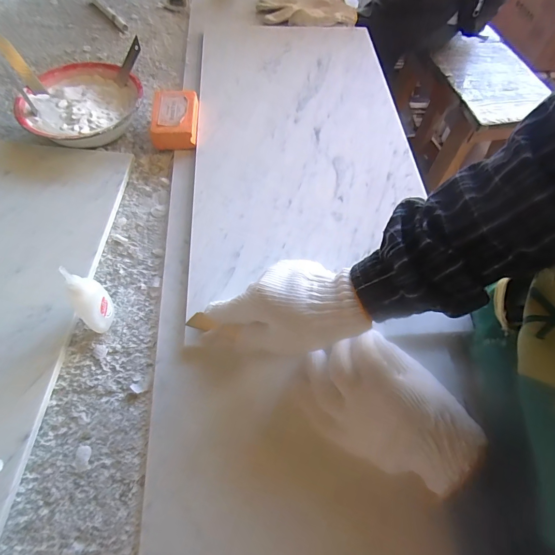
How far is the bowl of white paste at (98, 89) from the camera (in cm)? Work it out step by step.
Edge pixels: (13, 105), (139, 105)
Real size ≈ 18.2 cm
Size in the image = 139 - 13 = 126 px
Focal length ≈ 350 px
Distance = focal length · real size / size in the image = 350 · 18.2 / 126 = 50.6 cm
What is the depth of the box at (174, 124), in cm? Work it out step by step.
Edge pixels: (174, 90), (174, 150)
Real size ≈ 8.6 cm
Size in the image = 150 - 90 = 60 px
Distance = focal length · real size / size in the image = 350 · 8.6 / 60 = 50.2 cm
